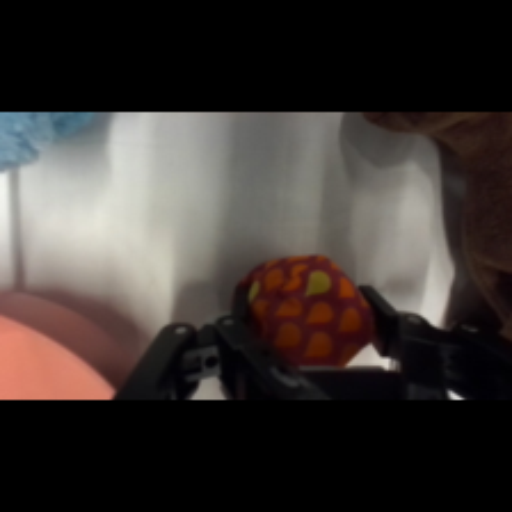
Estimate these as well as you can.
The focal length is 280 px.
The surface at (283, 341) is 4.8 centimetres above the work surface.
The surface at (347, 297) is 4.2 centimetres above the work surface.
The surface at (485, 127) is 3.9 centimetres above the work surface.
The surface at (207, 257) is 0.0 centimetres above the work surface.
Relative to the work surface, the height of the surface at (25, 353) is 0.0 centimetres.
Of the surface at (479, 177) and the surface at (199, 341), the surface at (479, 177) is lower.
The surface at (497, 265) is 3.3 centimetres above the work surface.
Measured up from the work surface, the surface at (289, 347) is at 4.9 centimetres.
